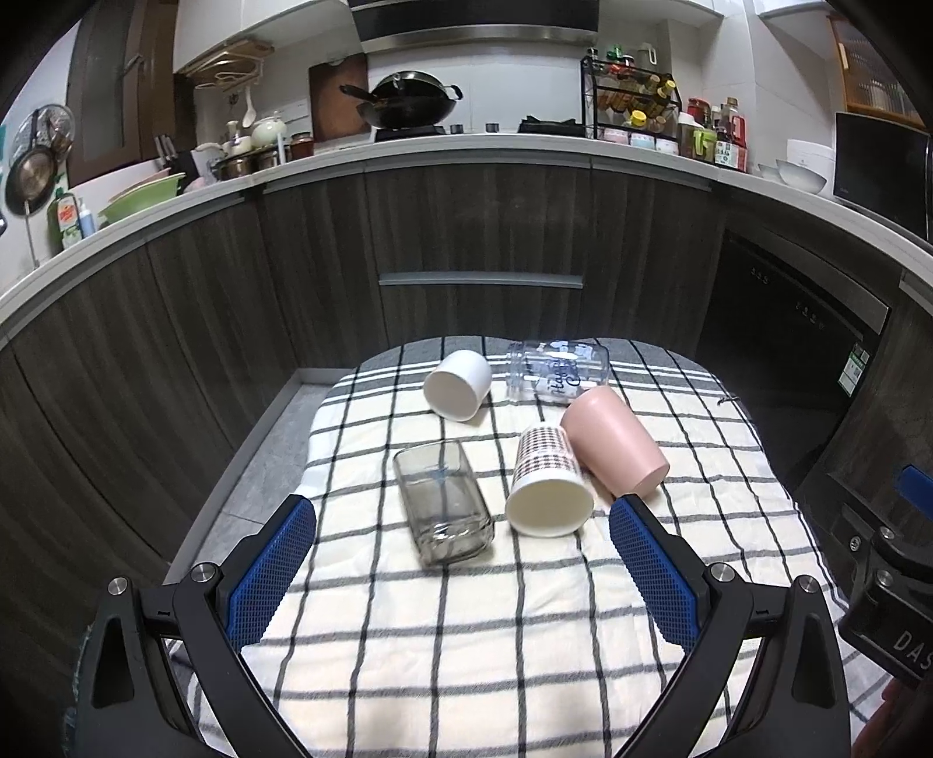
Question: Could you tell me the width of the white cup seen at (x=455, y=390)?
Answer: 6.2 cm

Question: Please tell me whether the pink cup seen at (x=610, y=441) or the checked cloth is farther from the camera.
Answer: the pink cup

